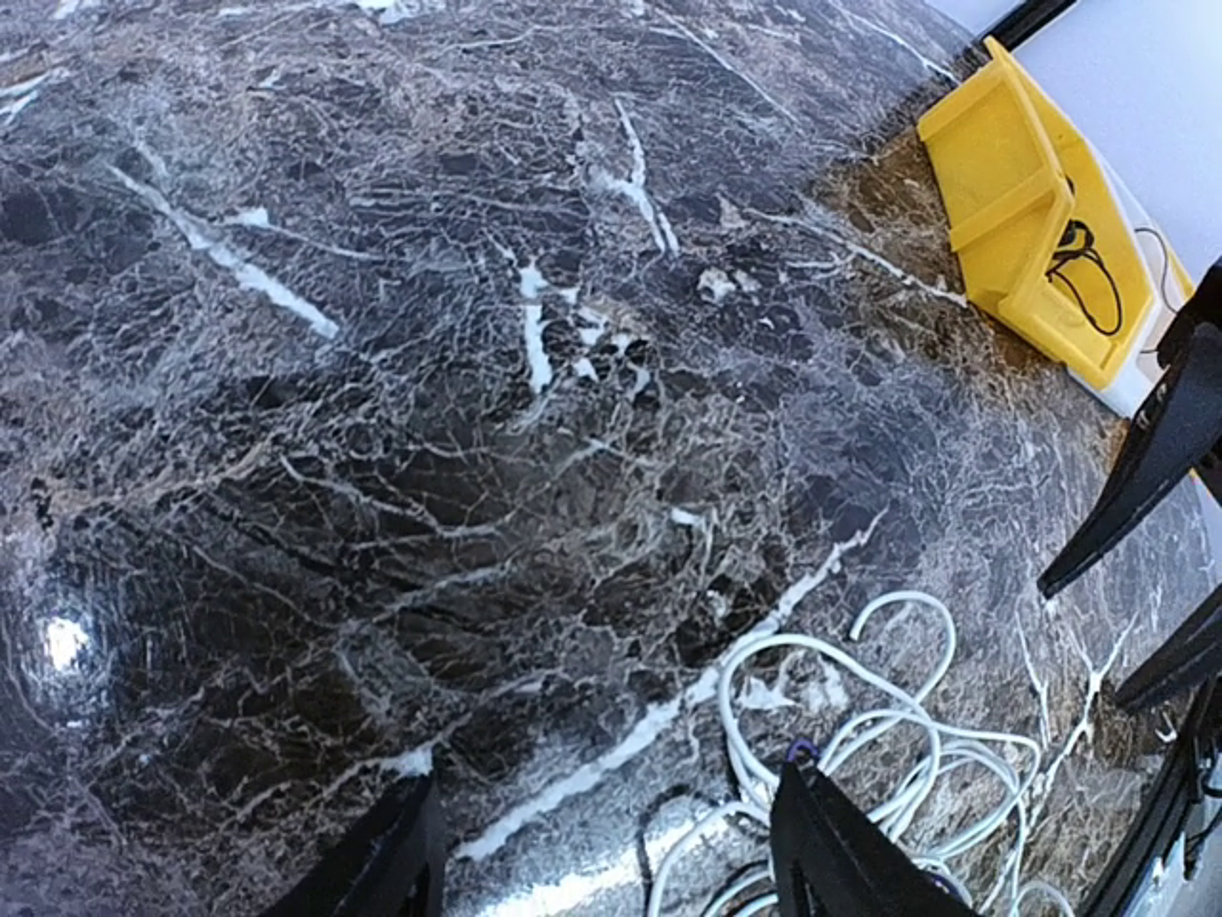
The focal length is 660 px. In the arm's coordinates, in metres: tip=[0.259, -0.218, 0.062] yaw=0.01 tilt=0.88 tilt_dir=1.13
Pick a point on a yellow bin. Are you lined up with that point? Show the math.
Yellow bin: pixel (1016, 170)
Where the gripper would land if lowered vertically: (504, 771)
Error right in the image ≈ 0.238 m
Error up in the image ≈ 0.247 m
Image right, in the arm's axes = (cos(yaw), sin(yaw)) = (cos(0.01), sin(0.01)) = (1.000, 0.010)
Image up, in the arm's axes = (-sin(yaw), cos(yaw)) = (-0.010, 1.000)
Move = error right × image right + error up × image up = 0.238 × (1.000, 0.010) + 0.247 × (-0.010, 1.000) = (0.236, 0.249) m
Target = tip + move = (0.259, -0.218) + (0.236, 0.249) = (0.495, 0.031) m
Length of the move = √(0.236² + 0.249²) = 0.343 m
Lined up (within 0.02 m)? 0.343 ≥ 0.02, so no
